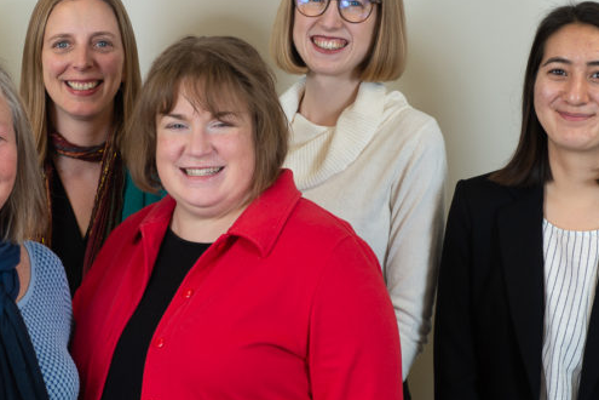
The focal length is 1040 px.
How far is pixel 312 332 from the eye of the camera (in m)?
1.75

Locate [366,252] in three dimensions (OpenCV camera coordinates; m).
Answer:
(0.11, 0.09, 1.83)

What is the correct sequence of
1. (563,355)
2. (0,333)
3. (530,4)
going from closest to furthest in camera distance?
(0,333) → (563,355) → (530,4)

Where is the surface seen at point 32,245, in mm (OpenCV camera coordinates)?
(-511, 86, 1951)

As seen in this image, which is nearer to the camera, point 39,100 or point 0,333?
point 0,333

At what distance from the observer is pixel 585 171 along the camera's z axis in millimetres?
2329

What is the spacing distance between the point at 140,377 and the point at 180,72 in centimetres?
55

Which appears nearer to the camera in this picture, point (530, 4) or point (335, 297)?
point (335, 297)

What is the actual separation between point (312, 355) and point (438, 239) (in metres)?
0.82

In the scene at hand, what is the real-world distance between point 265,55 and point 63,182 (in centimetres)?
89

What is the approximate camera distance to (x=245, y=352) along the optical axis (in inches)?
69.0

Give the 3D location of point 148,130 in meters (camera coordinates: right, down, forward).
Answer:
(-0.28, -0.13, 1.94)

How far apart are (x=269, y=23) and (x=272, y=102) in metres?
1.27

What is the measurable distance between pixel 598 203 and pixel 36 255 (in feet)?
3.94

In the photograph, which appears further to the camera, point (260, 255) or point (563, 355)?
point (563, 355)

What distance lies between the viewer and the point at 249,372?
1752 mm

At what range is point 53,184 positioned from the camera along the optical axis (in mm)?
2535

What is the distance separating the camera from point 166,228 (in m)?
1.98

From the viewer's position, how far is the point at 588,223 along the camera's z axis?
2.30 meters

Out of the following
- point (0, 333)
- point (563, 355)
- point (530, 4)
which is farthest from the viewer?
point (530, 4)

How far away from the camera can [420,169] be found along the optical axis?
2.45 metres

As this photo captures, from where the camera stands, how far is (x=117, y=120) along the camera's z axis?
105 inches

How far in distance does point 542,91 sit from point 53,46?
3.81 feet
